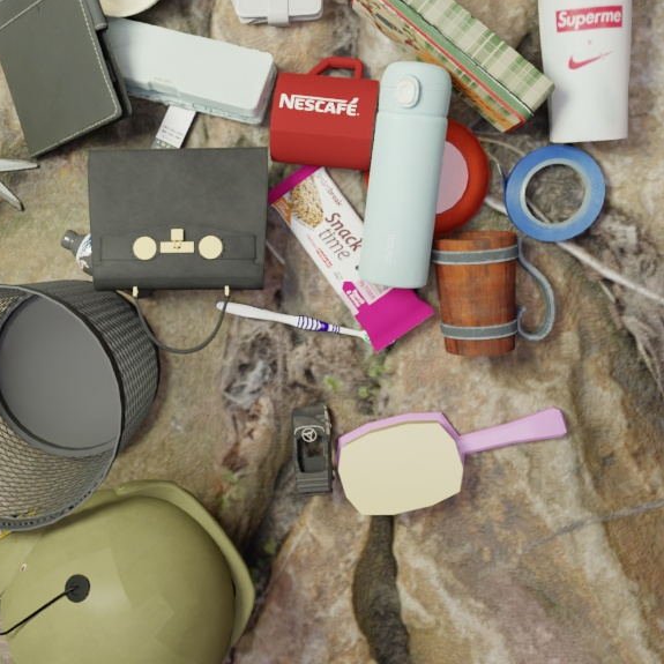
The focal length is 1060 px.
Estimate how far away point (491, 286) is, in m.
0.984
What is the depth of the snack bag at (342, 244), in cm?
106.6
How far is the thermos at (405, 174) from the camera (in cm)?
99.3
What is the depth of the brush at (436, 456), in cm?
105.3
